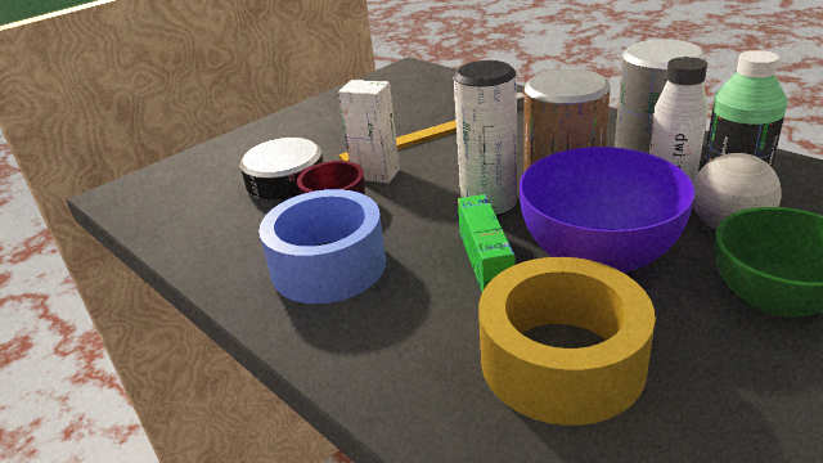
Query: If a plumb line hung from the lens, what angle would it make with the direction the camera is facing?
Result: About 57 degrees.
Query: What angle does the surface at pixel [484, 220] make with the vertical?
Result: About 90 degrees.
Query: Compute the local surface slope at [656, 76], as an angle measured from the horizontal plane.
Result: About 90 degrees.
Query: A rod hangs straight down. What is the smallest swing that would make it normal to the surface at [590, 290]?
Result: About 90 degrees.
